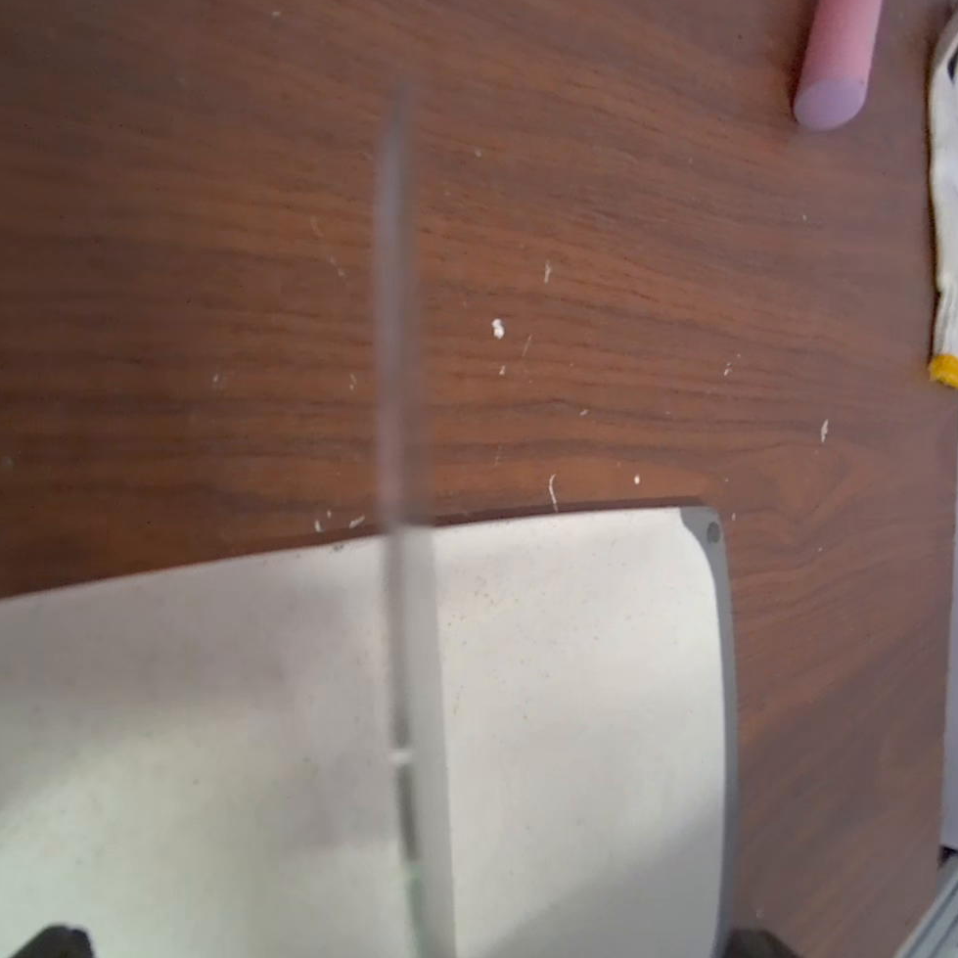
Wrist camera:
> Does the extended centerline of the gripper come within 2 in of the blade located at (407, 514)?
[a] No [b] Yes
b
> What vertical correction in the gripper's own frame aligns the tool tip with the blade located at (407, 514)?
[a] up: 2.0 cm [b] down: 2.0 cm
a
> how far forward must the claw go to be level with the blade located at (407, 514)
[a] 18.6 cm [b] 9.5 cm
b
